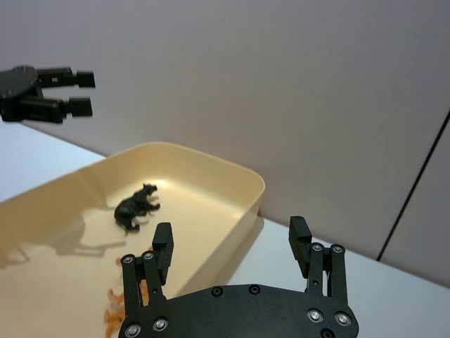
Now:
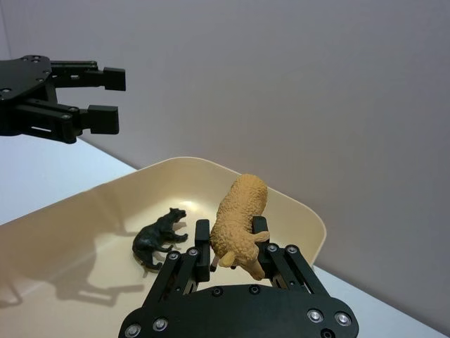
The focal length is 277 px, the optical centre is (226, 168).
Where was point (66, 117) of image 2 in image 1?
[54, 106]
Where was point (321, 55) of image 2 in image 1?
[245, 50]
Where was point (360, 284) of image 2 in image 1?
hidden
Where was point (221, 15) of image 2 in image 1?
[168, 23]
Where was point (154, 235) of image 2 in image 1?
[131, 205]
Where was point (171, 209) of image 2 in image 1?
[144, 185]
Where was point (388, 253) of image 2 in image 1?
[316, 199]
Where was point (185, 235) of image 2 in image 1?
[158, 205]
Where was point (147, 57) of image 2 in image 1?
[112, 61]
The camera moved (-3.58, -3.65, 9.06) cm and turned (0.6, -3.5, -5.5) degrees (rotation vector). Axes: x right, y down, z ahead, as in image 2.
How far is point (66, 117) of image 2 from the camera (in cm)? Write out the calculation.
Match in image 1: (54, 106)
Lens distortion: small
With the camera's turn undone = (54, 106) rotated by (-0.6, 3.5, 5.5) degrees = (83, 96)
Parallax in y = 96 − 117 = -21 px
Pixels from centre = 96 − 168 = -72 px
Depth = (focal length × move down − pixels from centre × move ahead) ÷ parallax = (277 × (-3.65) − (-72) × 9.06) ÷ (-21) = (-1011.05 − (-652.32)) ÷ (-21) = -358.73 ÷ (-21) = 17.1 cm
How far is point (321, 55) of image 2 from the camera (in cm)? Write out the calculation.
Match in image 1: (245, 50)
Lens distortion: small
With the camera's turn undone = (245, 50) rotated by (-0.6, 3.5, 5.5) degrees = (273, 56)
Parallax in x = 273 − 321 = -48 px
Pixels from centre = 273 − 226 = 47 px
Depth = (focal length × move right − pixels from centre × move ahead) ÷ parallax = (277 × (-3.58) − 47 × 9.06) ÷ (-48) = (-991.66 − 425.82) ÷ (-48) = -1417.48 ÷ (-48) = 29.5 cm
